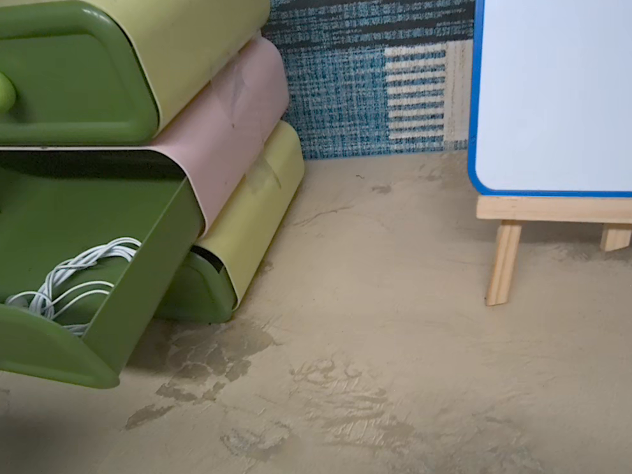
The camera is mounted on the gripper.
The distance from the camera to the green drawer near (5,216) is 0.38 metres.
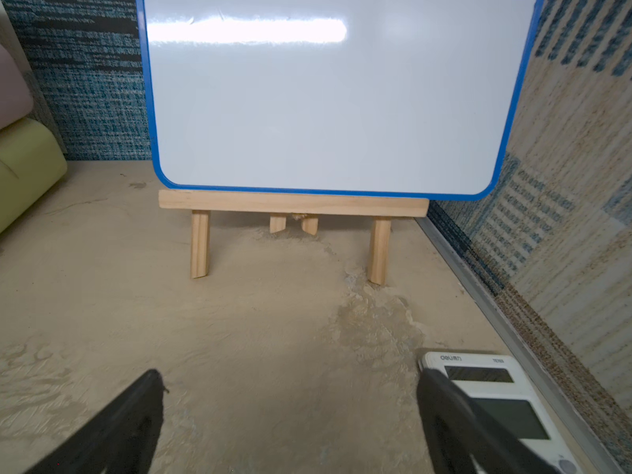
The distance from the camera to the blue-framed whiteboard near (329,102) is 0.21 metres.
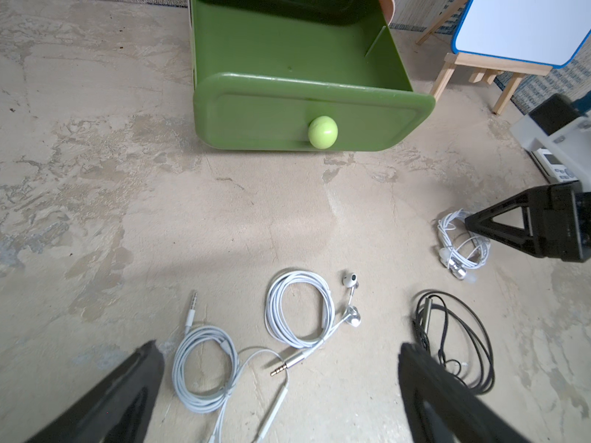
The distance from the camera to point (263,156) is 0.30 metres.
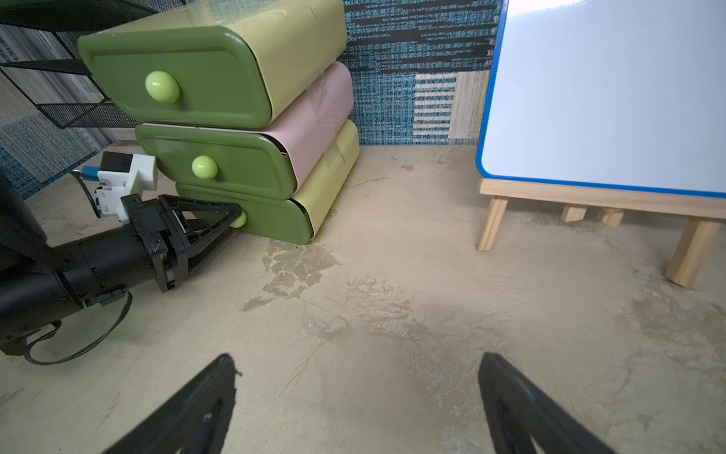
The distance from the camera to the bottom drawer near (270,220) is 0.33 metres.
